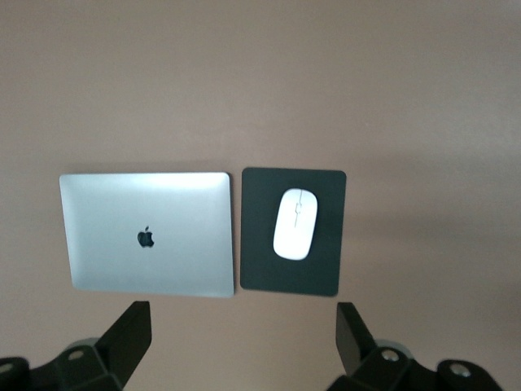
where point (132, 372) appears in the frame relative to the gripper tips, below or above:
below
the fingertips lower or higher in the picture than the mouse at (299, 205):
lower
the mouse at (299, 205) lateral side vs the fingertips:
right
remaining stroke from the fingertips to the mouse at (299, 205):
12.7 inches
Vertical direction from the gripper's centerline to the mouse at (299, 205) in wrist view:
up
